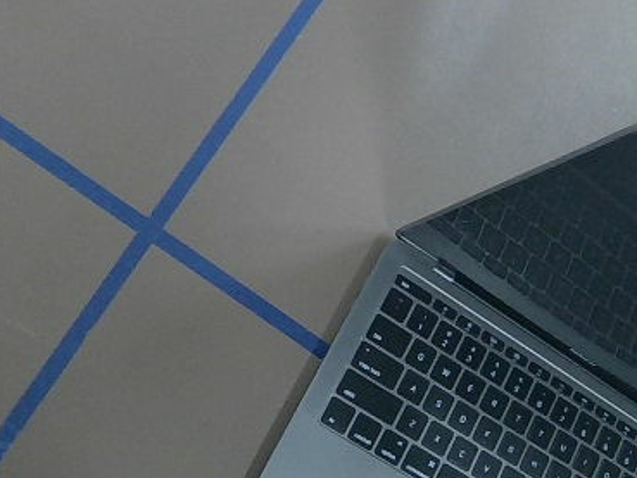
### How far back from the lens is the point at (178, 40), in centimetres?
Roughly 46.4 cm.

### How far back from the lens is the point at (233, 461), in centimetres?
Roughly 44.7 cm.

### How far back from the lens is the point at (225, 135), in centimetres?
Roughly 46.6 cm.

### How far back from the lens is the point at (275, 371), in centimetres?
Roughly 46.0 cm.

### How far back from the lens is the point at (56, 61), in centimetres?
Roughly 44.1 cm.

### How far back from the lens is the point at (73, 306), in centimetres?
Roughly 43.0 cm.

